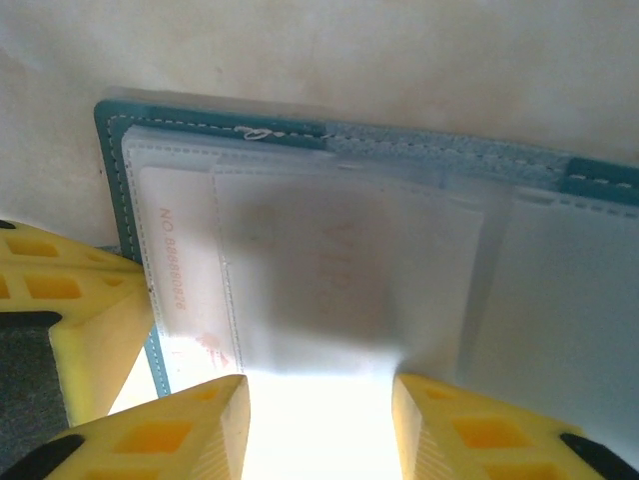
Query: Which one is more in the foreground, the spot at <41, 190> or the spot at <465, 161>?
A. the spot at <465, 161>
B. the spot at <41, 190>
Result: A.
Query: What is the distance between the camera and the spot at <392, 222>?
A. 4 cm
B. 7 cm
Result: B.
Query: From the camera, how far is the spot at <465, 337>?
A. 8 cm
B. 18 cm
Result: A.
